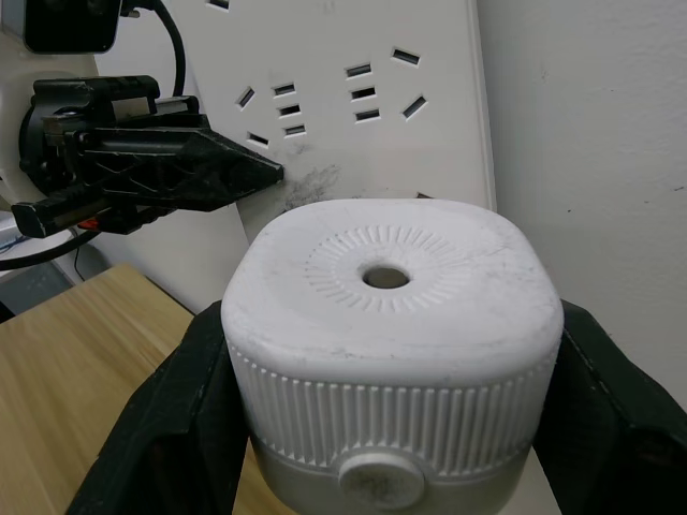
Q: what is distance of the mosquito repellent heater at (392, 343) to the camera
Answer in m. No need to be exact.
A: roughly 0.06 m
Q: How far away from the viewer does the surface at (473, 456) sit? Answer in m. No need to be exact.
A: roughly 0.06 m
Q: Can you measure the mosquito repellent heater at (392, 343) to the surface at (55, 118)? Answer in m. No need to be exact.
A: roughly 0.16 m
Q: The surface at (55, 118) vs the surface at (336, 294): is the first one nearer the camera?
A: nope
